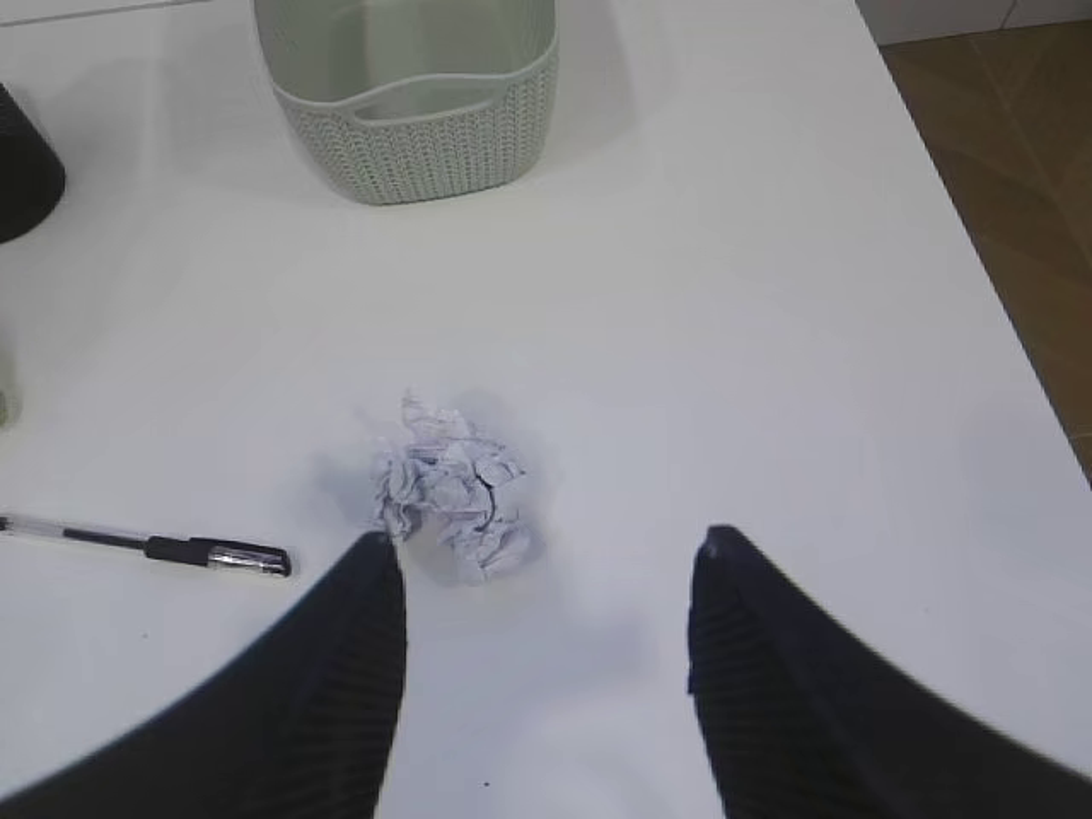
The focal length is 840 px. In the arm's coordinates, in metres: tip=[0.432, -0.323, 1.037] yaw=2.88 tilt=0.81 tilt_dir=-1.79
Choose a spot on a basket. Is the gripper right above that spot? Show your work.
Basket: at (418, 101)
Where the gripper would land: (553, 664)
Offset right in the picture ~ -0.061 m
Offset up in the picture ~ 0.256 m
Picture right, in the arm's axes = (cos(yaw), sin(yaw)) = (cos(2.88), sin(2.88)) = (-0.966, 0.259)
Picture up, in the arm's axes = (-sin(yaw), cos(yaw)) = (-0.259, -0.966)
Move = offset right * picture right + offset up * picture up = -0.061 * (-0.966, 0.259) + 0.256 * (-0.259, -0.966) = (-0.007, -0.263) m
Goal = tip + move = (0.432, -0.323) + (-0.007, -0.263) = (0.425, -0.586) m
Length of the move = sqrt((-0.007)**2 + (-0.263)**2) = 0.263 m
Lined up (within 0.02 m)? 0.263 >= 0.02, so no
